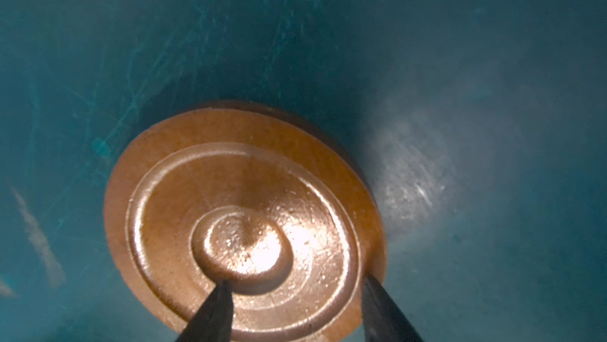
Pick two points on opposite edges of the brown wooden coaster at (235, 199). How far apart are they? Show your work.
Actual size ≈ 9.9 cm
Edges: (112, 173), (363, 276)
Apparent size = √((363 - 112)² + (276 - 173)²) = 271 px
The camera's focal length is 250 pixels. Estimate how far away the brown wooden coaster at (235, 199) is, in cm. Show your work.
Distance = focal length × actual size / apparent size = 250 × 9.9 / 271 = 9.1 cm
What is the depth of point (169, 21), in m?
0.082
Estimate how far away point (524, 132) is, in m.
0.083
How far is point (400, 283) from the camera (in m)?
0.108
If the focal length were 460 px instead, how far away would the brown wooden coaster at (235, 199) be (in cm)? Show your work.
Distance = focal length × actual size / apparent size = 460 × 9.9 / 271 = 16.8 cm
